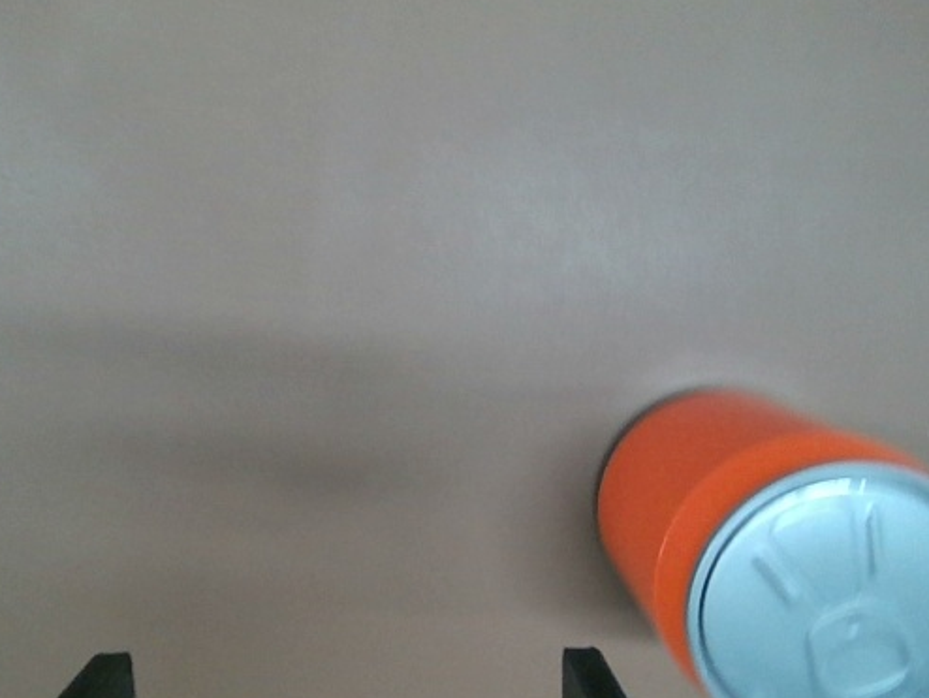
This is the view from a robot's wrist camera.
Please estimate how far the orange can lies ahead of the gripper tips along its pointing axis. Measure in centimetres. A rough figure will do. Leave out the unit.

21

Left or right of the claw is the orange can?

right

